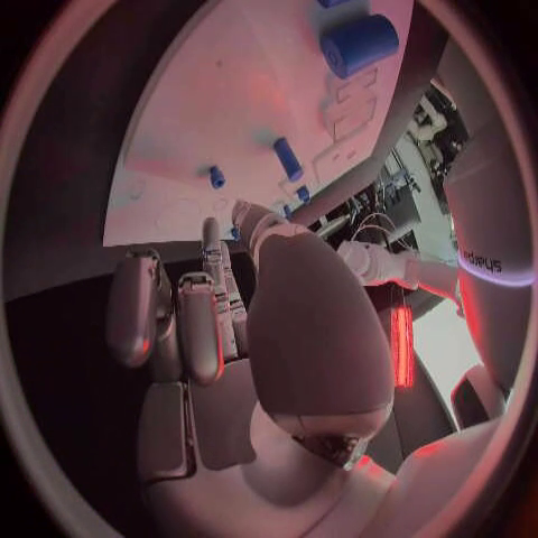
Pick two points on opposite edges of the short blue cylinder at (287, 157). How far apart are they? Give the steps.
Physical size ≈ 4.3 cm
Edges: (278, 139), (298, 179)
Size in the image = √((298 − 278)² + (179 − 139)²) = 45 px
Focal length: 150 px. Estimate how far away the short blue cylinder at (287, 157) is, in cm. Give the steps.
Depth = focal length × physical size / size in the image = 150 × 4.3 / 45 = 14.3 cm
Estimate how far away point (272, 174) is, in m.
0.205
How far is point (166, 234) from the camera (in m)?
0.197
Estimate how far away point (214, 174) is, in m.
0.128
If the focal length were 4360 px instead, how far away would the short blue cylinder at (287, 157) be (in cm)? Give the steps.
Depth = focal length × physical size / size in the image = 4360 × 4.3 / 45 = 416.6 cm
